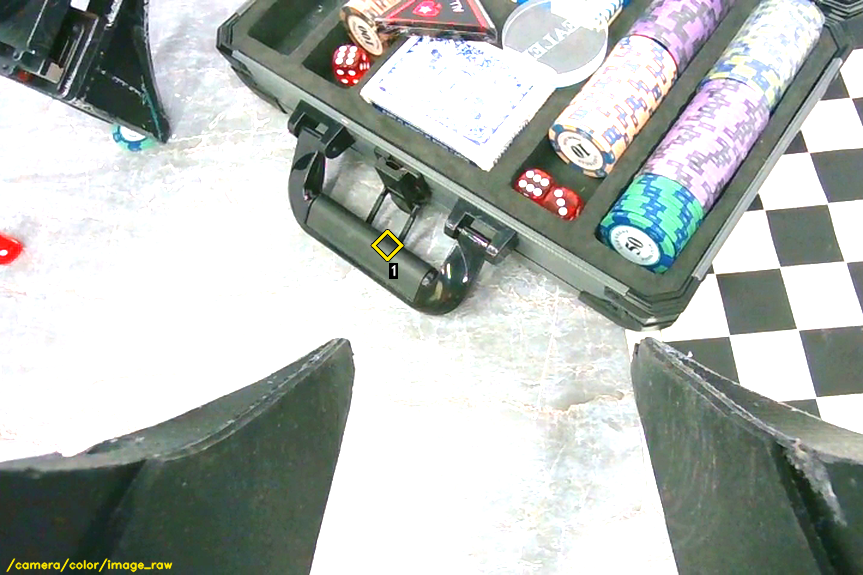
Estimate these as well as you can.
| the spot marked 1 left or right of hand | left |
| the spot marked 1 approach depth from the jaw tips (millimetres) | 125 |
